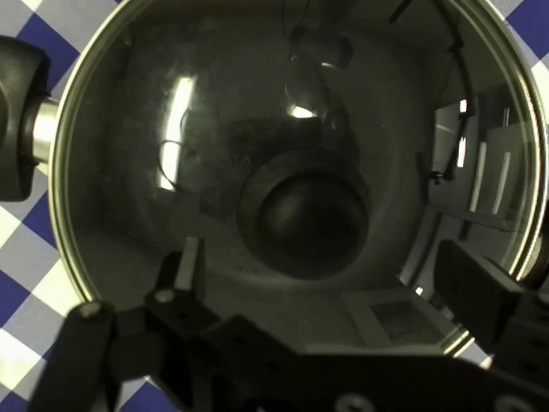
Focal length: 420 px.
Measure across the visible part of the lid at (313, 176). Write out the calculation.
Actual span ≈ 24.6 cm
Edge pixels: (53, 176), (542, 176)
Span in the image = 542 - 53 = 489 px
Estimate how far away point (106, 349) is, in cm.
9.5
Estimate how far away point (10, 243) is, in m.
0.337
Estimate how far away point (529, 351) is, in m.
0.089
